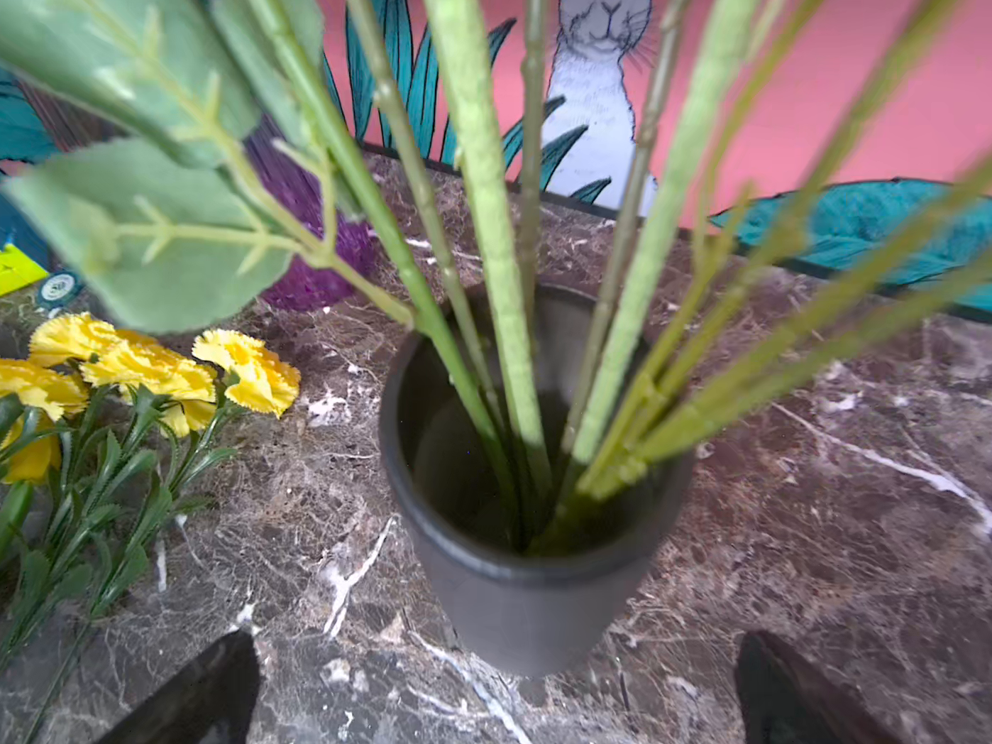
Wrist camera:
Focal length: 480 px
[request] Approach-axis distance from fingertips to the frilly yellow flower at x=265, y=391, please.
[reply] Close to 211 mm.
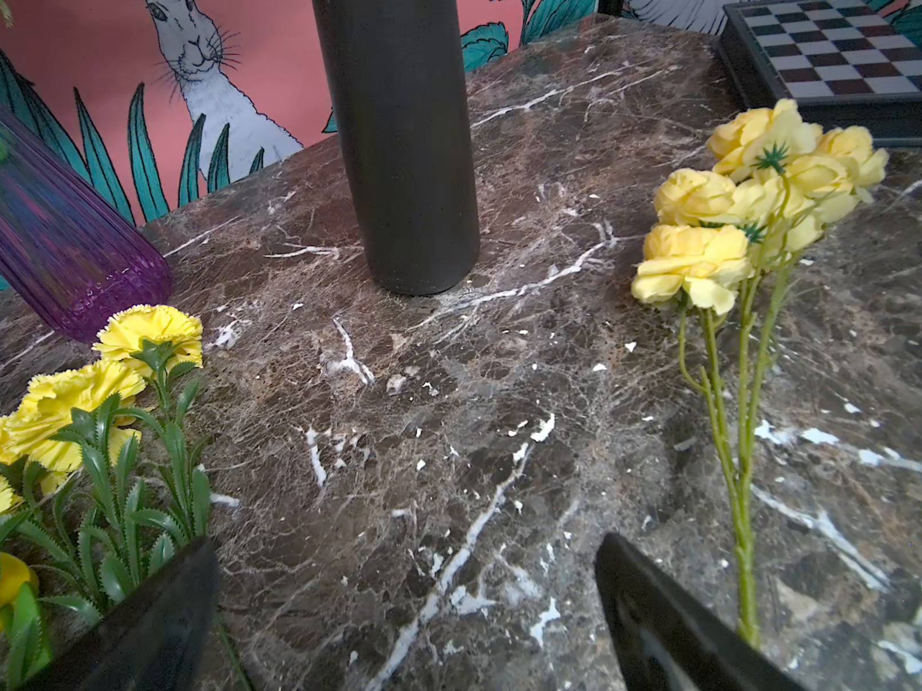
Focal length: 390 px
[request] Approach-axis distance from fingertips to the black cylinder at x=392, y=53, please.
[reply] Close to 179 mm.
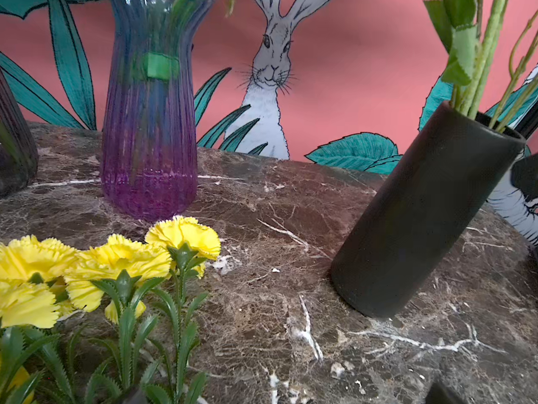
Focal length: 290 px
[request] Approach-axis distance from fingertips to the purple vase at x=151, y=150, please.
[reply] Close to 230 mm.
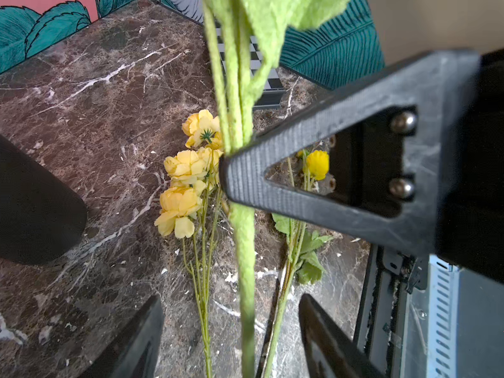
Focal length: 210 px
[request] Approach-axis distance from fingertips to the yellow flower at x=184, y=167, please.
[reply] Close to 204 mm.
